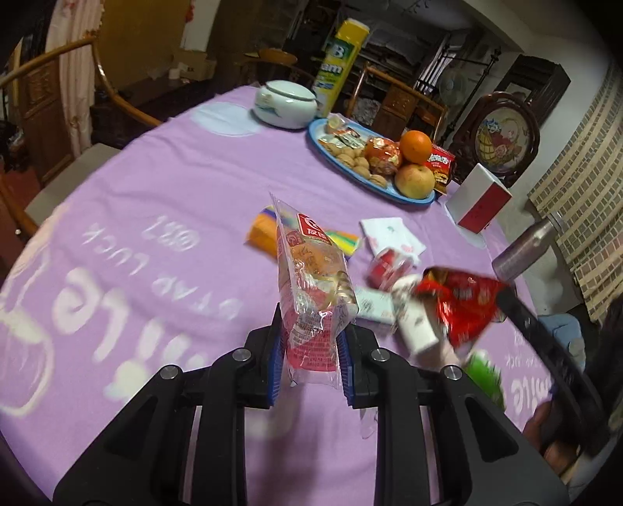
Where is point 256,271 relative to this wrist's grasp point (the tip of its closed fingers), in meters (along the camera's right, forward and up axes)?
(-0.054, 0.100, 0.012)

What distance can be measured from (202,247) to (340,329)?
0.186m

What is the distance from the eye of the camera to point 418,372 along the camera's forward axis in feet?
0.231

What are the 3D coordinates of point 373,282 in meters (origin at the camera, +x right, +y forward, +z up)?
(0.069, 0.261, -0.038)

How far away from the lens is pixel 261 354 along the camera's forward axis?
7.9 centimetres

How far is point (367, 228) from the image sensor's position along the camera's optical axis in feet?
1.073

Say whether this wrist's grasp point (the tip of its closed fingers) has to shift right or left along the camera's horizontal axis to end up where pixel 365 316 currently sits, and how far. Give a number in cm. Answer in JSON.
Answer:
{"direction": "right", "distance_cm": 5.1}

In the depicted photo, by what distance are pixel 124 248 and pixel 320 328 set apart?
0.711 ft

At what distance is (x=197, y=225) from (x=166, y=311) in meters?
0.101

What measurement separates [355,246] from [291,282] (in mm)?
175

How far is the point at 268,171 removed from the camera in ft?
1.118

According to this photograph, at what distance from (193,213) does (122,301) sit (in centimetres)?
12.7

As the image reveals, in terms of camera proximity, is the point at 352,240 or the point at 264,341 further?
the point at 352,240

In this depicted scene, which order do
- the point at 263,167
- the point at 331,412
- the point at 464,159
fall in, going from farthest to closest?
the point at 464,159 > the point at 263,167 > the point at 331,412

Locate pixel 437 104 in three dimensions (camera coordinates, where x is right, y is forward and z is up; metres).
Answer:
(0.740, 1.088, 0.854)

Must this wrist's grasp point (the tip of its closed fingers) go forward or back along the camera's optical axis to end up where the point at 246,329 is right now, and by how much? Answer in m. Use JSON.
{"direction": "forward", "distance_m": 0.061}

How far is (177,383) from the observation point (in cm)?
6.0

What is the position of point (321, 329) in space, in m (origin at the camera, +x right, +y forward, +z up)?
(0.003, 0.083, -0.029)

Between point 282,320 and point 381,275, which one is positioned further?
point 381,275

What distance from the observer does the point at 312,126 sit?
1.515 ft

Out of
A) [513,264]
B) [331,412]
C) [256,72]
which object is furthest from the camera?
[256,72]

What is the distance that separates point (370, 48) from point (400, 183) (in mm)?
4844

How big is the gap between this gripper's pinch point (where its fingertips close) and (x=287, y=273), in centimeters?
5.2

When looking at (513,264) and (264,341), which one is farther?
(513,264)

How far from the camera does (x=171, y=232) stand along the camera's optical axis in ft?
0.719

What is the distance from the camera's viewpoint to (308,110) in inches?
17.40

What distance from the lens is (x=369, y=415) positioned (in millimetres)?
174
